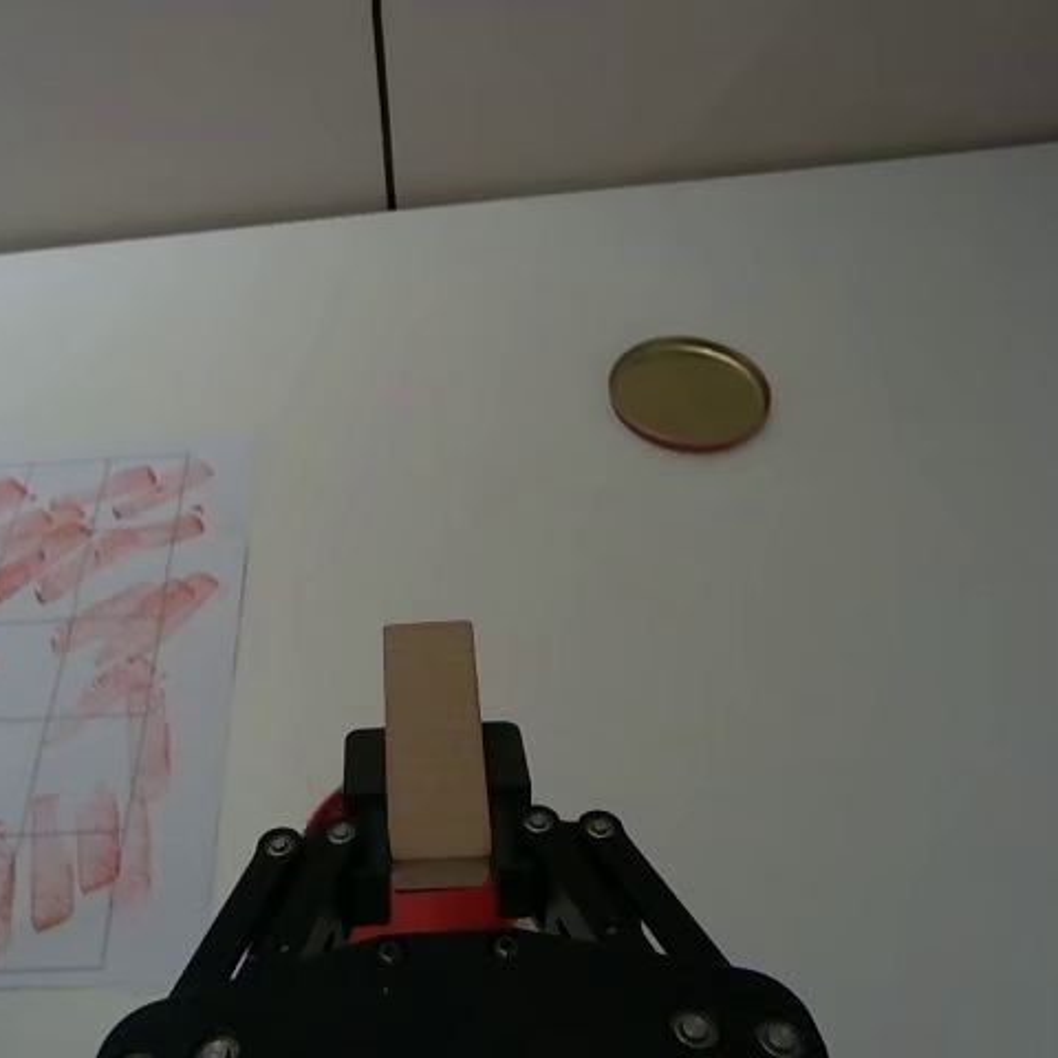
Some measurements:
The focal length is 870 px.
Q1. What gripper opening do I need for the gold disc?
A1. The gold disc: about 6.7 cm.

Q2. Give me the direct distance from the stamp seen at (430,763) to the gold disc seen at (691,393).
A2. It's about 26.3 cm.

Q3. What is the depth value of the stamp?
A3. Around 15.6 cm.

